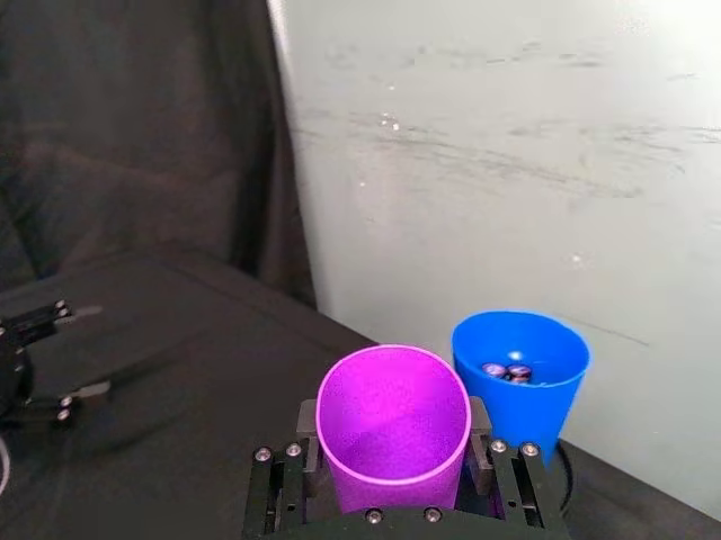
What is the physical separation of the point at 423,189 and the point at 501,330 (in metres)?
0.522

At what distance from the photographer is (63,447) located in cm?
39.2

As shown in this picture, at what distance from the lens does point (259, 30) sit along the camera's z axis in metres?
0.803

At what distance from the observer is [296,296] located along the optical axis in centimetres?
100.7

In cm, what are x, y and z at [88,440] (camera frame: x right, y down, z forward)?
(-24.5, 15.4, 39.7)

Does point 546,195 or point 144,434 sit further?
point 546,195

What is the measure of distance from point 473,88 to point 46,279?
0.711 m

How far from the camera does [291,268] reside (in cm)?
98.2

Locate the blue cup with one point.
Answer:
(521, 377)

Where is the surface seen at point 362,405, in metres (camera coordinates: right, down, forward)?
(0.001, 0.052, 0.171)

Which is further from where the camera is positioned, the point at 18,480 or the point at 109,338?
the point at 109,338

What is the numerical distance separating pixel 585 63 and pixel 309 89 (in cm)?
51.3

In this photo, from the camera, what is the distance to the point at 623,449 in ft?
2.101

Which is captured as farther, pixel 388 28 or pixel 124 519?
pixel 388 28

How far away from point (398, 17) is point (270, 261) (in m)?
0.532

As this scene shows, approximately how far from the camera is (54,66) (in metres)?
0.645

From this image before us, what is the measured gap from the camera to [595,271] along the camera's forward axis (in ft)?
1.882

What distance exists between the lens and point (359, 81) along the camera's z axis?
75.1 cm
